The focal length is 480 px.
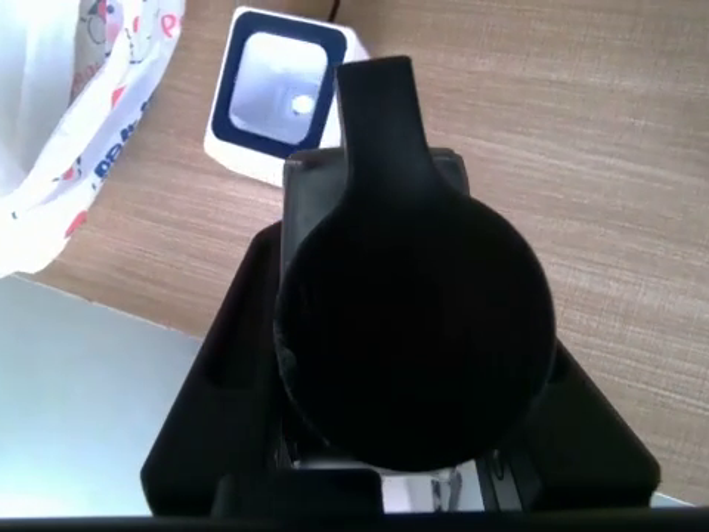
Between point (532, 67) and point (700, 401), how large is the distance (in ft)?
0.79

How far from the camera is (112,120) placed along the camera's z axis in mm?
358

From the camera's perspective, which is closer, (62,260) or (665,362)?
(665,362)

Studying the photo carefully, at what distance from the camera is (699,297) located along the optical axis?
31.8 cm

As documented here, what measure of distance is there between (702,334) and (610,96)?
16.3cm

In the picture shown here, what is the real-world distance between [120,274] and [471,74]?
327 mm

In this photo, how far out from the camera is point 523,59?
1.132 ft

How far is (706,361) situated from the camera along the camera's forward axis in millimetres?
316

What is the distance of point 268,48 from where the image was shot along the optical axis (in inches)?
12.57

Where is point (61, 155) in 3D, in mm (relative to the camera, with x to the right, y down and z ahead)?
(-212, -80, 334)

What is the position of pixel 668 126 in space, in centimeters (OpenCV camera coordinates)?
(20.1, -9.0, 32.5)

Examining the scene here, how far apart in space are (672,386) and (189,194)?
373 millimetres

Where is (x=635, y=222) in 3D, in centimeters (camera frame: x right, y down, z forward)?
(18.2, -2.8, 32.7)

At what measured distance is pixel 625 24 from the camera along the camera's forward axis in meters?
0.33

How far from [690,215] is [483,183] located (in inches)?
5.01

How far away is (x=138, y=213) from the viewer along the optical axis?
16.10 inches

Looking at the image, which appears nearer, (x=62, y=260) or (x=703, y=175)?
(x=703, y=175)

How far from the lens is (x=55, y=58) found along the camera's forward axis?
41.5 centimetres

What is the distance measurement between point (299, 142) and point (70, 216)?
213mm

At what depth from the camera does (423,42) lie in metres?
0.36
